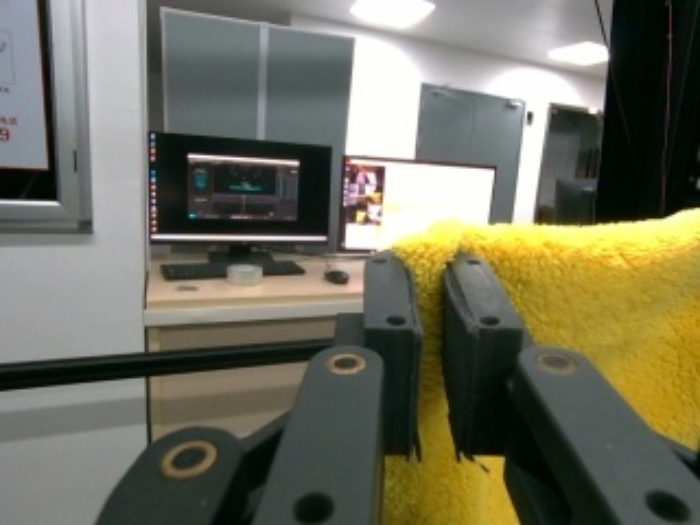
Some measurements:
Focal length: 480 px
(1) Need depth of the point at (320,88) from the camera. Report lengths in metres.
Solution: 1.873 m.
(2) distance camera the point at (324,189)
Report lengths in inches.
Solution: 68.4 in.
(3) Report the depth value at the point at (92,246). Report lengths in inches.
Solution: 44.0 in.
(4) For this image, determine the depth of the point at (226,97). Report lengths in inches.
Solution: 69.2 in.
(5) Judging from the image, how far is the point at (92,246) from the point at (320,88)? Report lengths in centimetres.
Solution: 110.2 cm.
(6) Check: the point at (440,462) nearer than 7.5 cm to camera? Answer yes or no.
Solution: No.
